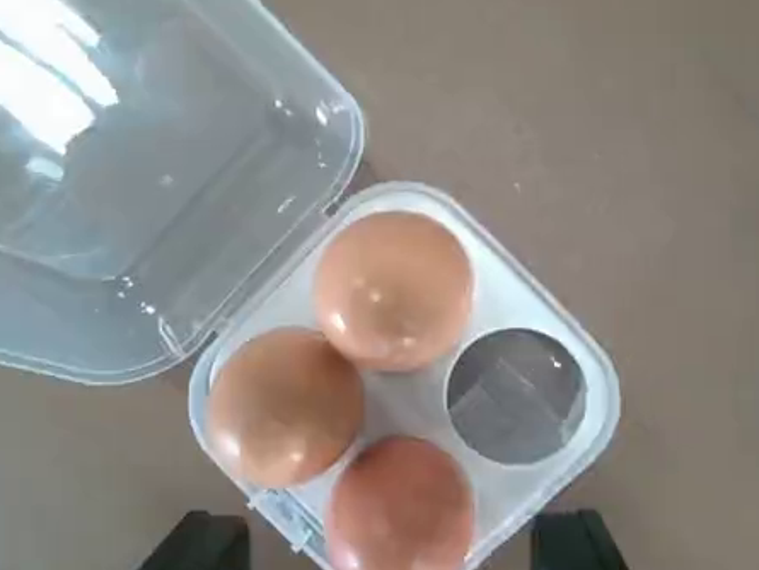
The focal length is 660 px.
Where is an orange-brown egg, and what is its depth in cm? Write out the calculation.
Location: (399, 519)
Edges: (333, 497), (469, 548)
Span in pixels = sqrt((469 - 333)^2 + (548 - 497)^2) = 145 px
Actual span: about 4.0 cm
Depth = focal length * actual span / span in pixels = 660 * 4.0 / 145 = 18.2 cm
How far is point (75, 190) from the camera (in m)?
0.166
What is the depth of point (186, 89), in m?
0.164
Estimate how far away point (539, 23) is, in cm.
21.2
